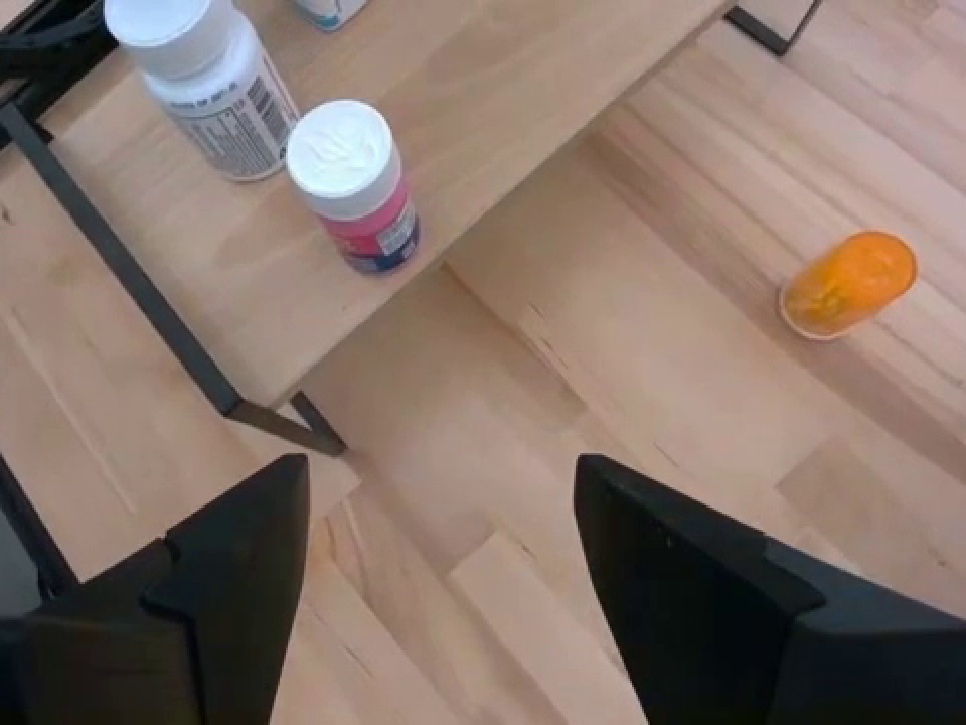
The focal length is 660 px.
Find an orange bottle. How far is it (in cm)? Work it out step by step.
Pixel: (860, 278)
Edges: (789, 324), (906, 246)
Size in pixels = sqrt((906 - 789)**2 + (324 - 246)**2) = 141 px
Actual size ~ 7.5 cm
Distance = focal length * actual size / size in pixels = 660 * 7.5 / 141 = 35.1 cm
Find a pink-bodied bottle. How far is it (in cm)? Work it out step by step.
Pixel: (341, 154)
Edges: (312, 209), (402, 164)
Size in pixels = sqrt((402 - 312)**2 + (209 - 164)**2) = 101 px
Actual size ~ 3.5 cm
Distance = focal length * actual size / size in pixels = 660 * 3.5 / 101 = 22.9 cm
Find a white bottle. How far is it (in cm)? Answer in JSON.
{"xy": [188, 39], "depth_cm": 23.4}
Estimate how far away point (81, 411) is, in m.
0.476
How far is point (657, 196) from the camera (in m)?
0.431
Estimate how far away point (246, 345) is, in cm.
30.1
